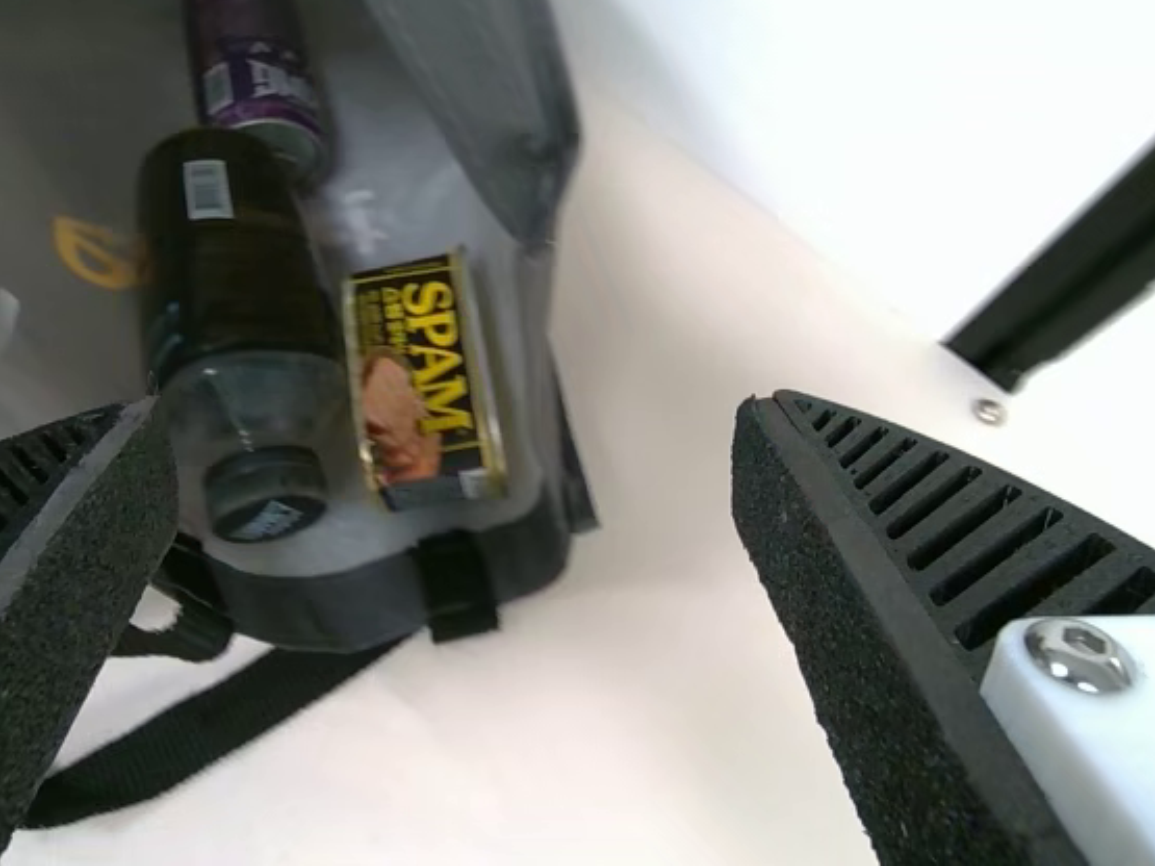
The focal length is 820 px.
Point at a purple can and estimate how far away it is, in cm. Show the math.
Location: (259, 42)
Edges: (192, 70), (306, 54)
Size in the image = sqrt((306 - 192)^2 + (70 - 54)^2) = 115 px
True size: about 5.0 cm
Depth = focal length * true size / size in the image = 820 * 5.0 / 115 = 35.7 cm
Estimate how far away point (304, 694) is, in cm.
28.1
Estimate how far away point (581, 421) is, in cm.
35.6
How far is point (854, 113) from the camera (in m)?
0.374
